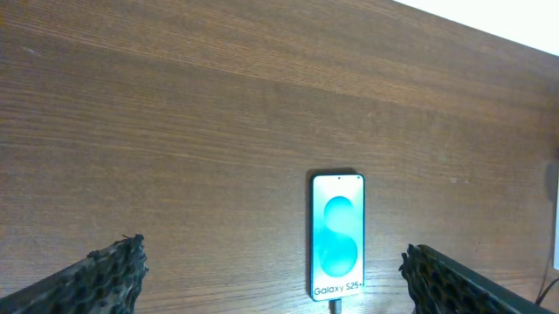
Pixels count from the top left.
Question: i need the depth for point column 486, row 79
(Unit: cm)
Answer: 46.8

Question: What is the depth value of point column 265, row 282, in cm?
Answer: 33.6

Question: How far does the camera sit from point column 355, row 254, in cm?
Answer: 36.7

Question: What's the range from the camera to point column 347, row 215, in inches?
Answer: 14.3

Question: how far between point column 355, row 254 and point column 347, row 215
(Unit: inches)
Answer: 2.1

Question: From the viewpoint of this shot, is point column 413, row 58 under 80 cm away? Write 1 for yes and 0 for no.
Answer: 1

